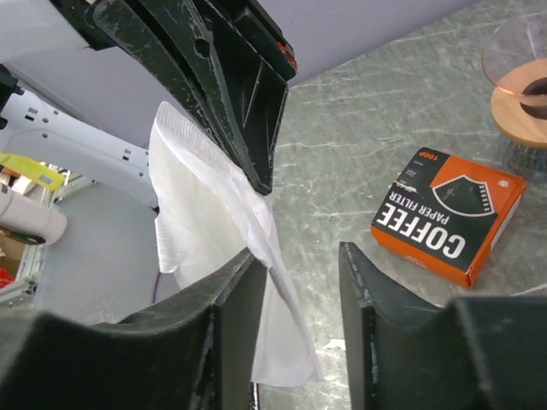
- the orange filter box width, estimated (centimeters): 13.8
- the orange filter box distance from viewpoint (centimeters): 44.2
